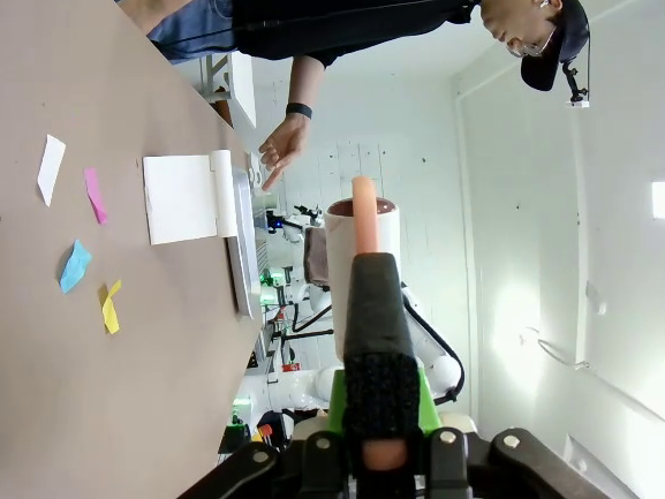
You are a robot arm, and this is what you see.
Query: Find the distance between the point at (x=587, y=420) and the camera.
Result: 217.2 centimetres
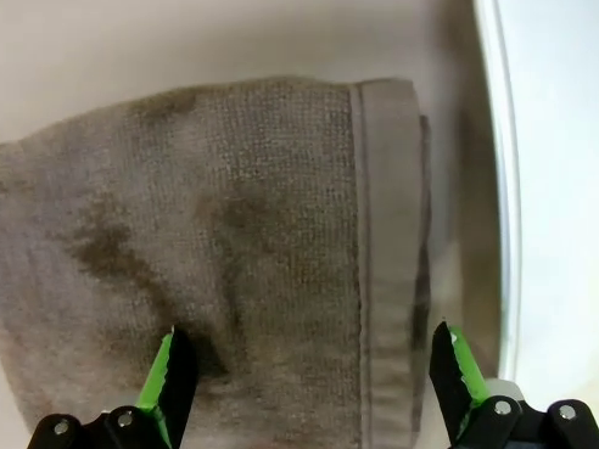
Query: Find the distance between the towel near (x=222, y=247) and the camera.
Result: 13.9 centimetres
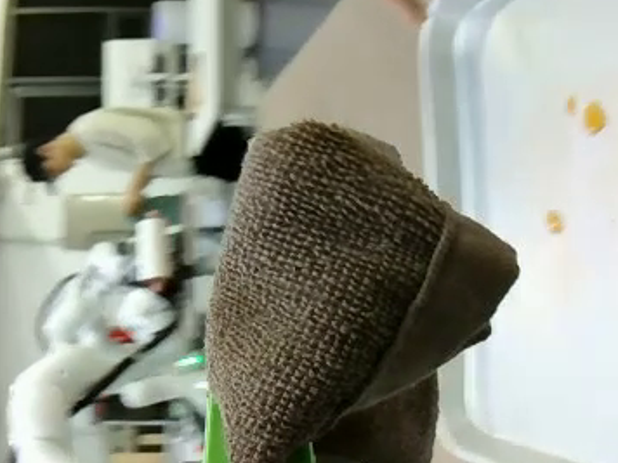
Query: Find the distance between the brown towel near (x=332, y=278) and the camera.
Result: 11.2 centimetres
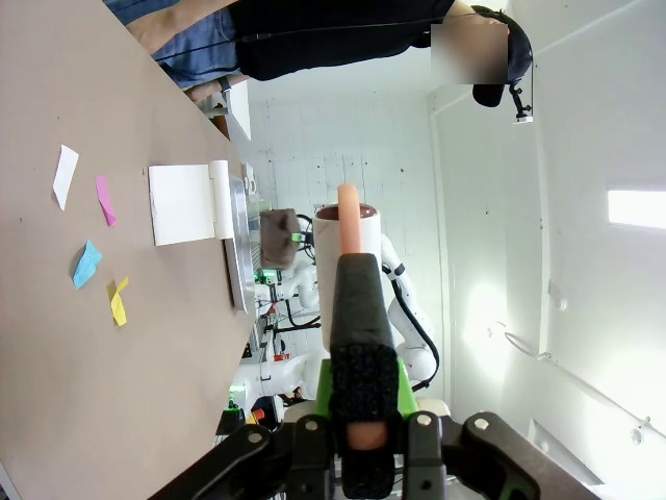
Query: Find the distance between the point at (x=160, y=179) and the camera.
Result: 44.3 centimetres
